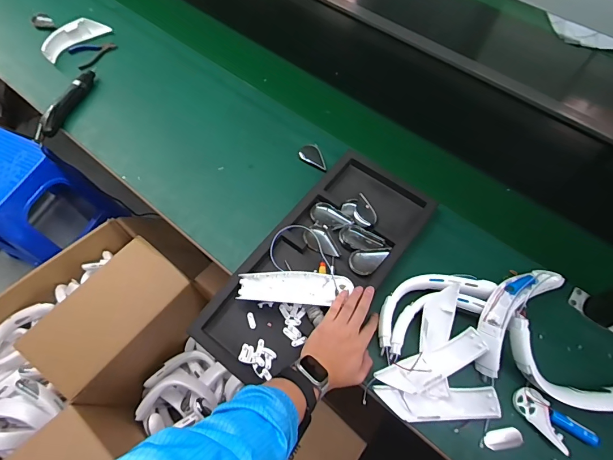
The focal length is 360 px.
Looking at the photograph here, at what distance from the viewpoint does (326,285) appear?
2.078 ft

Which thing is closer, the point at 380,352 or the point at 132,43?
the point at 380,352

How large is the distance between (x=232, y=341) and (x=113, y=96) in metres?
0.713

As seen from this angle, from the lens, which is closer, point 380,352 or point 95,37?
point 380,352

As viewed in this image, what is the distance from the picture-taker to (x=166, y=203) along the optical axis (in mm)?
763

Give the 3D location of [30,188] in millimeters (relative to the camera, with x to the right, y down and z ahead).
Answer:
(-931, -138, 1217)

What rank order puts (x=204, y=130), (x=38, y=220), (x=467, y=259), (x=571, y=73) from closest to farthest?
(x=467, y=259), (x=204, y=130), (x=571, y=73), (x=38, y=220)

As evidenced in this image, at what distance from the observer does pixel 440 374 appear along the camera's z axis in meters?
0.584

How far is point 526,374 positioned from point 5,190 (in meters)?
1.496

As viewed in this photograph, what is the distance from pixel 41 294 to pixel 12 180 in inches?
15.62

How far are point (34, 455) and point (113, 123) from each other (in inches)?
30.74

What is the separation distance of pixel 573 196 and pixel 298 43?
1.599 metres

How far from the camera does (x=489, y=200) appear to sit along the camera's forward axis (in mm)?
1152

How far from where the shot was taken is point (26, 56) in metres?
1.003

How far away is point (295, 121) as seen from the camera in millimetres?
887

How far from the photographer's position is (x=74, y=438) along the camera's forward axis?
853 millimetres

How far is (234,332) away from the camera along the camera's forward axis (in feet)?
2.093

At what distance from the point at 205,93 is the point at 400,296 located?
0.699 meters

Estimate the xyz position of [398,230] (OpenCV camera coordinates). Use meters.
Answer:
(0.183, 0.002, 0.717)

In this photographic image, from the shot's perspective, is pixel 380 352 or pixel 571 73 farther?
pixel 571 73

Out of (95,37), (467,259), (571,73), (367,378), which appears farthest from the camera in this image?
(571,73)

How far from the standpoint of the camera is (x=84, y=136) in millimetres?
860

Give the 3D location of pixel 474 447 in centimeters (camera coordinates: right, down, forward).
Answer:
(26.2, 34.0, 56.6)
